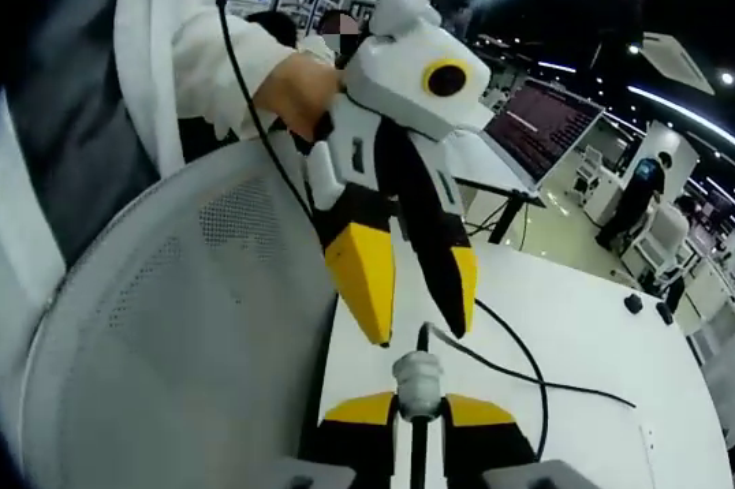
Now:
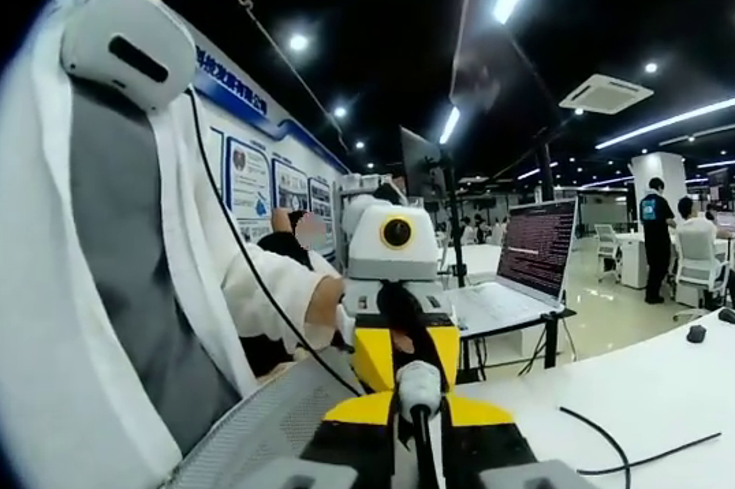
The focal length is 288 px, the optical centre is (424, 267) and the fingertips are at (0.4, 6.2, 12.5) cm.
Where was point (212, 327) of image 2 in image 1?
[146, 95]
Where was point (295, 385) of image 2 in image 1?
[228, 169]
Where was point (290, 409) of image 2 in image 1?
[214, 198]
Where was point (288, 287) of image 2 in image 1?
[251, 49]
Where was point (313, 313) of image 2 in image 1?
[269, 90]
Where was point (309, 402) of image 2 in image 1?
[240, 193]
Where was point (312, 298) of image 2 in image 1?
[273, 71]
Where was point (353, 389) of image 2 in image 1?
[297, 194]
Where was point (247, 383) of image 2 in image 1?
[172, 164]
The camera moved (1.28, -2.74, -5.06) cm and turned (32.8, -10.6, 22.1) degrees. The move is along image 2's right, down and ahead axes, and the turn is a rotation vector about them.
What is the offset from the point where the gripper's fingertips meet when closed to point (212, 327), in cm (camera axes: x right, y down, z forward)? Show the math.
Match in image 1: (146, 95)
Lens distortion: too large to triangulate
Estimated depth: about 19.7 cm
Right of the camera: about -18.4 cm
Down from the camera: about 5.2 cm
From the fingertips = (right, down, depth) - fingertips = (-18.4, 5.2, 19.7) - (0.4, 6.2, 12.5) = (-18.8, -1.0, 7.2) cm
Between the fingers? no
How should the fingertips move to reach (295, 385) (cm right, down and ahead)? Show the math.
Match in image 1: (228, 169)
Lens distortion: too large to triangulate
Estimated depth: about 26.3 cm
Right of the camera: about -13.5 cm
Down from the camera: about 12.4 cm
From the fingertips = (right, down, depth) - fingertips = (-13.5, 12.4, 26.3) - (0.4, 6.2, 12.5) = (-13.9, 6.2, 13.8) cm
Between the fingers? no
